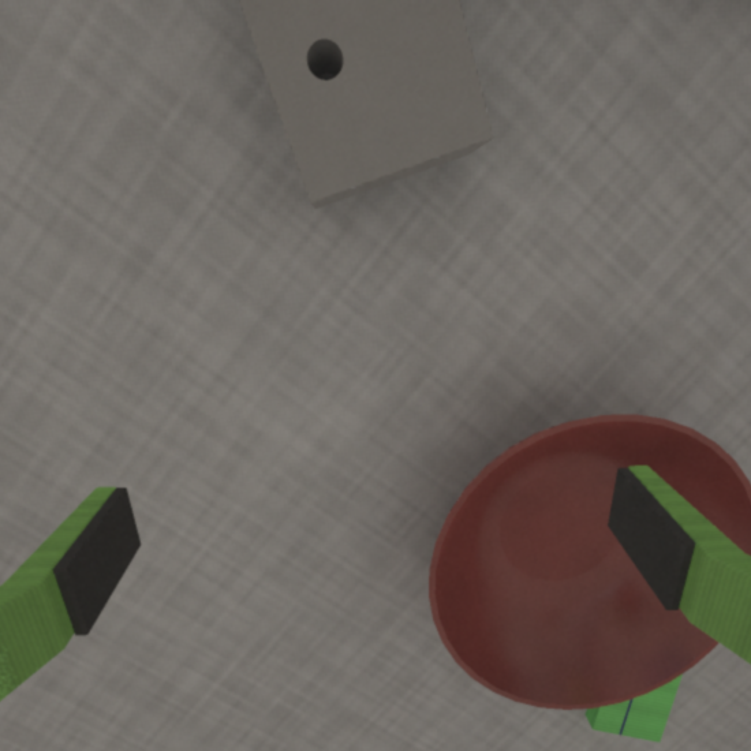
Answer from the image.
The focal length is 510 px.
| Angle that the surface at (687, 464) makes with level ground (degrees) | 55° |
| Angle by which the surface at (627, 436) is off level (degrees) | 51° |
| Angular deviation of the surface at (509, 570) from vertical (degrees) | 84° |
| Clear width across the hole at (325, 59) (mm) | 13 millimetres |
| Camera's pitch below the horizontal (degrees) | 75° |
